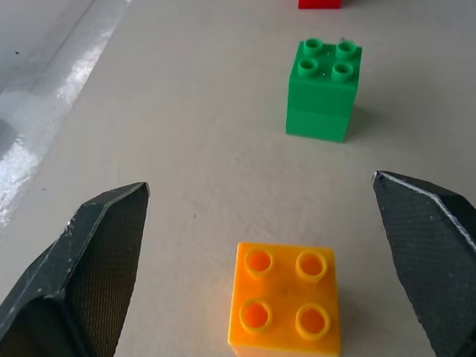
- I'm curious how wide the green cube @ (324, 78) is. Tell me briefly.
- 2.9 centimeters wide.
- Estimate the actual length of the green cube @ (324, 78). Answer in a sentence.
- It measures roughly 4.5 centimeters.
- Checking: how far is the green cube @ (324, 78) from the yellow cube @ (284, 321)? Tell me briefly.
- Best guess: 10.3 centimeters.
